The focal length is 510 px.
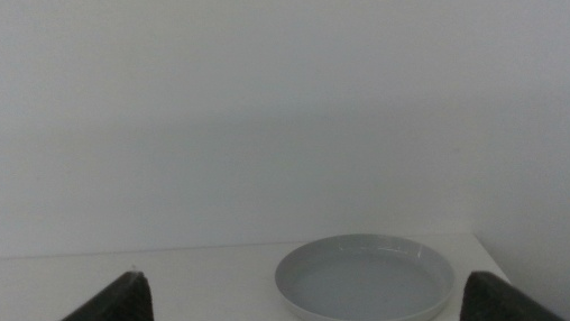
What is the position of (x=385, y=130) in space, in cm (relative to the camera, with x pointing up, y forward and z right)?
(3.6, 62.2, 12.2)

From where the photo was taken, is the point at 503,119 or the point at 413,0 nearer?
the point at 413,0

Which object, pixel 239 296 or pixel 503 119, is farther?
pixel 503 119

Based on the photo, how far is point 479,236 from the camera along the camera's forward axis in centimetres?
66.1

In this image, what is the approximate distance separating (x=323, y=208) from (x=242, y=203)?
0.104 metres

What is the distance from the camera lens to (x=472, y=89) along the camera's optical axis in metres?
0.607

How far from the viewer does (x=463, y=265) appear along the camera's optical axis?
59.2cm

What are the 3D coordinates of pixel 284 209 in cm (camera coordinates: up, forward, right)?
(-6.3, 65.5, -0.1)

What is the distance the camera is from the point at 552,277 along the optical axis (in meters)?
0.676

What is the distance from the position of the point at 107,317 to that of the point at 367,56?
21.36 inches

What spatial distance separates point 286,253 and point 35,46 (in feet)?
1.274

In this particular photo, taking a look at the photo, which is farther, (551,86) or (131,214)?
(131,214)

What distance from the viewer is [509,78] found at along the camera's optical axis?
0.603 metres

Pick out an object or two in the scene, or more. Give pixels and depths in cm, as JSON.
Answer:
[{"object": "grey bowl", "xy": [366, 282], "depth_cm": 56.2}]

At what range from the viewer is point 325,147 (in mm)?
629

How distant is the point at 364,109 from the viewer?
24.22 inches

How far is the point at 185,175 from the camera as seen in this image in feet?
2.112

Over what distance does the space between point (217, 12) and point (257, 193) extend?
8.83 inches
